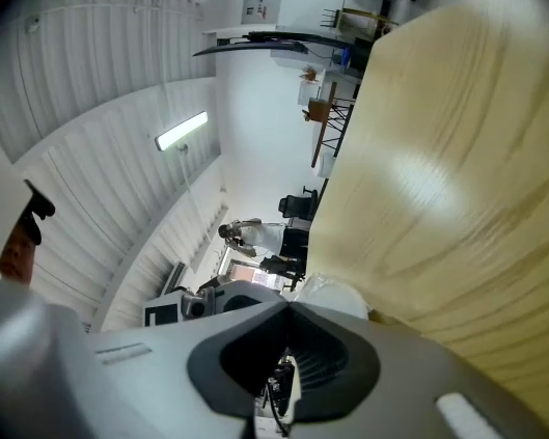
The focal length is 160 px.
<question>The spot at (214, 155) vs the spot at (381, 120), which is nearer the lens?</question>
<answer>spot at (381, 120)</answer>
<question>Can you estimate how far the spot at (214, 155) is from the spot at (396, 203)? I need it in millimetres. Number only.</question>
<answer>4297</answer>
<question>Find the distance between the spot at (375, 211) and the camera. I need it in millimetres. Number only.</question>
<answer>163</answer>
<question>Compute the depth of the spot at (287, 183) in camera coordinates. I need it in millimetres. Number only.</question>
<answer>3904</answer>
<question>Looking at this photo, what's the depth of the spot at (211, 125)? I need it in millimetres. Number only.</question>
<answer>3170</answer>
